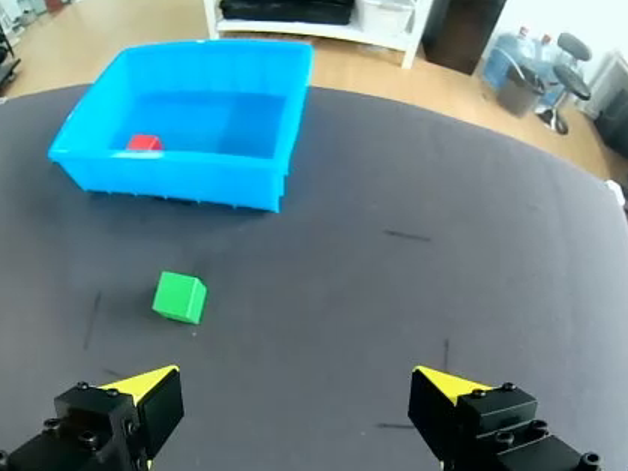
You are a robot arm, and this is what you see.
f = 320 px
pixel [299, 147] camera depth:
31.0 centimetres
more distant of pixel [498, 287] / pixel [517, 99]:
pixel [517, 99]
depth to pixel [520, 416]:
6.2 centimetres
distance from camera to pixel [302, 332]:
23.4 centimetres
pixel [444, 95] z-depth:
148.0 centimetres
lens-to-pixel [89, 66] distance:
146.7 centimetres
